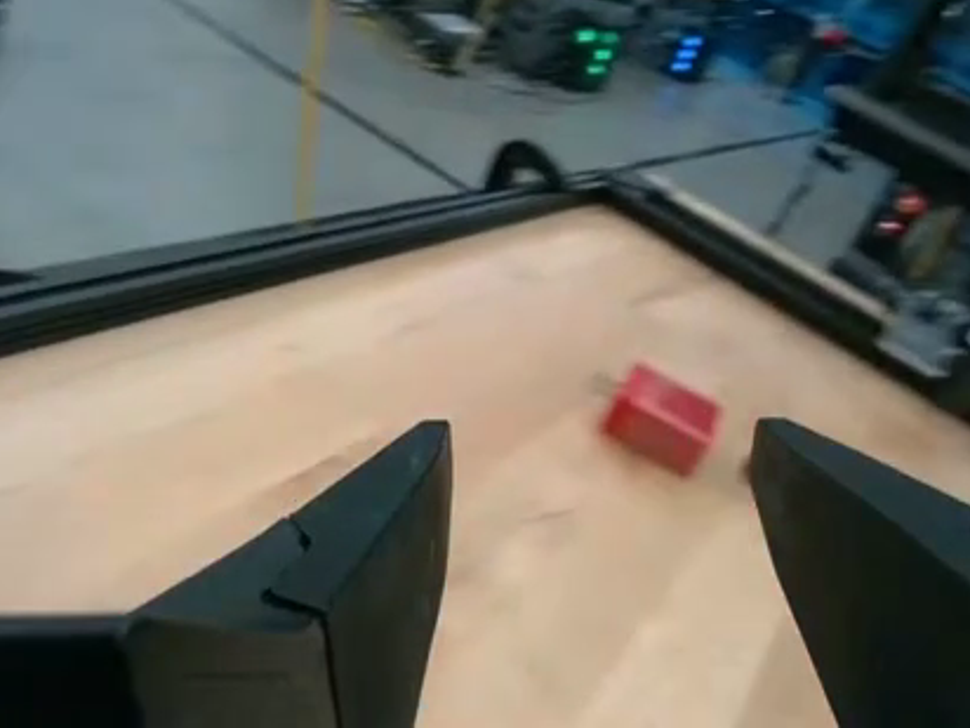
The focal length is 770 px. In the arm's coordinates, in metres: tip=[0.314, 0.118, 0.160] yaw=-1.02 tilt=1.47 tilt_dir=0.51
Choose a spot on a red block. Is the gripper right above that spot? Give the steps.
Red block: pixel (660, 418)
Going straight down, the gripper lands: below the image
Error right in the image ≈ 0.114 m
Error up in the image ≈ 0.242 m
Image right, in the arm's axes = (cos(yaw), sin(yaw)) = (cos(-1.02), sin(-1.02)) = (0.523, -0.852)
Image up, in the arm's axes = (-sin(yaw), cos(yaw)) = (0.852, 0.523)
Move = error right · image right + error up · image up = 0.114 · (0.523, -0.852) + 0.242 · (0.852, 0.523) = (0.266, 0.029) m
Target = tip + move = (0.314, 0.118) + (0.266, 0.029) = (0.580, 0.147) m
Length of the move = √(0.266² + 0.029²) = 0.268 m
Lined up (within 0.02 m)? 0.268 ≥ 0.02, so no
